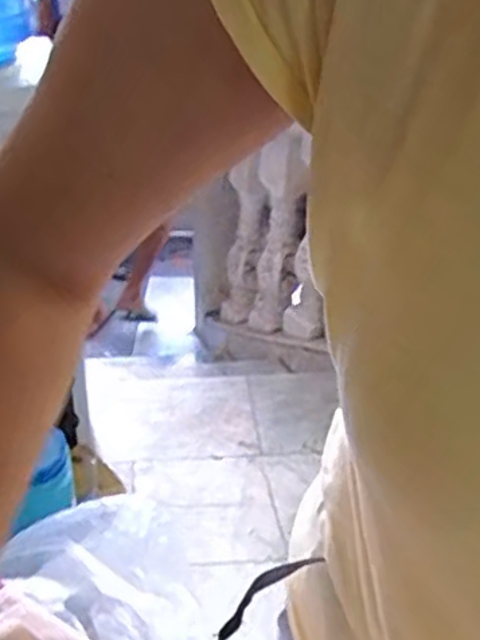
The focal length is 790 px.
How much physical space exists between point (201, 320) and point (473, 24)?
258.7 centimetres

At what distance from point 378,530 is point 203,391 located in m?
1.736

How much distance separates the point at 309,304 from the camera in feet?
7.554

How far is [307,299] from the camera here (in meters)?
2.325

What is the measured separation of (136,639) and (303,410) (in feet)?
3.361

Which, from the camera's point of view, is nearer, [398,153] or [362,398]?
[398,153]

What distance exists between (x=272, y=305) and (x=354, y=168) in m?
2.208

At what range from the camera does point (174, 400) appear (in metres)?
2.007

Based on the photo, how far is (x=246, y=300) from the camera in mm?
2570

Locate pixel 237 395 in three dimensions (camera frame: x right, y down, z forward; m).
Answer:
(-0.008, 0.194, 2.008)

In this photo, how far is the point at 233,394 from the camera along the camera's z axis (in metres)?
2.015

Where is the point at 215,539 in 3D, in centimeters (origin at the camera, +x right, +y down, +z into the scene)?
(-5.1, 44.9, 160.8)

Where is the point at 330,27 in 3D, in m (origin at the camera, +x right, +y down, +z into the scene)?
(0.025, -0.081, 0.219)

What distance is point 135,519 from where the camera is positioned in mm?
1095

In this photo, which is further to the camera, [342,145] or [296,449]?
[296,449]

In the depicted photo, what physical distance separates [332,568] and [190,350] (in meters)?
2.283

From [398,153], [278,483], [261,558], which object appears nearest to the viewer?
[398,153]

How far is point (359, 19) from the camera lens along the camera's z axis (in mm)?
212

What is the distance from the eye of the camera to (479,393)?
22.7 cm

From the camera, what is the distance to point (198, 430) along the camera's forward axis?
1.896 meters

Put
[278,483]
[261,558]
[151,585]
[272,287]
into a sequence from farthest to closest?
[272,287] → [278,483] → [261,558] → [151,585]

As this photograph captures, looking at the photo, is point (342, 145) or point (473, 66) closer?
point (473, 66)

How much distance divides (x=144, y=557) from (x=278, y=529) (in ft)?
2.029
